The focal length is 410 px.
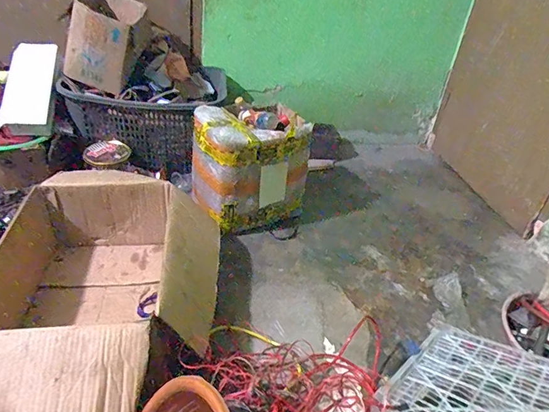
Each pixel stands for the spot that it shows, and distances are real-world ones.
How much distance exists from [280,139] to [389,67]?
3.125 feet

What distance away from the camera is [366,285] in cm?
118.7

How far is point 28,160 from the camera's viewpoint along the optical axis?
1283 mm

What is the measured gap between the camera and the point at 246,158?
1159 mm

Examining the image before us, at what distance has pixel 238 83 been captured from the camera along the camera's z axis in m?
1.68

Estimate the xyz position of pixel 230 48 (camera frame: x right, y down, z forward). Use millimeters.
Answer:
(-173, -613, 1615)

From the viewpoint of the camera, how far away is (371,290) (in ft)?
3.85

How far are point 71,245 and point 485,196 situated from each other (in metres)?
1.51

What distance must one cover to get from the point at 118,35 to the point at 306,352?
1.08 m

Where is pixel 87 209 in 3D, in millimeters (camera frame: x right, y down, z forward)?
(-504, 10, 1117)

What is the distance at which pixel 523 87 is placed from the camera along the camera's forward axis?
1.50 metres

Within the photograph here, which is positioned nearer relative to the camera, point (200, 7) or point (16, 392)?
point (16, 392)

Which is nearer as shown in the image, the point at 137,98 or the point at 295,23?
the point at 137,98

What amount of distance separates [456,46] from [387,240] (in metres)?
0.96

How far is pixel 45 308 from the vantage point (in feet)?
3.38

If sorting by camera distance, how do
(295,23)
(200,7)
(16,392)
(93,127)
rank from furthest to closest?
(295,23) → (200,7) → (93,127) → (16,392)

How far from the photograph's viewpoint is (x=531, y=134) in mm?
1473

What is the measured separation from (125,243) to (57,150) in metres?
0.38

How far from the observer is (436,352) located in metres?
0.84

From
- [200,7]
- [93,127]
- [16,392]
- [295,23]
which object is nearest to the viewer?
[16,392]

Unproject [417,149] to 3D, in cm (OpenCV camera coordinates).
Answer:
(68.2, -26.9, 196.6)

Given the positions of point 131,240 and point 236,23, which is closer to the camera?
point 131,240

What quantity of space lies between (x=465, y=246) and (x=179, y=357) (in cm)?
106.0
